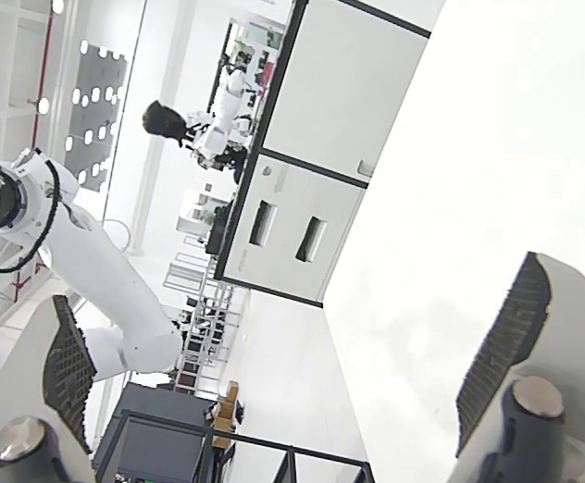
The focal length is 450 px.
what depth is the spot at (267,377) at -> Somewhere near 4.449 meters.
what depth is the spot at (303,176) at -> Somewhere near 1.081 meters.
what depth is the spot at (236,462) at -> Somewhere near 4.396 meters.
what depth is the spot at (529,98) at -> Somewhere near 0.432 meters.
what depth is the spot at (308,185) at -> Somewhere near 1.088 meters.
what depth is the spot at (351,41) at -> Somewhere near 1.011 meters.
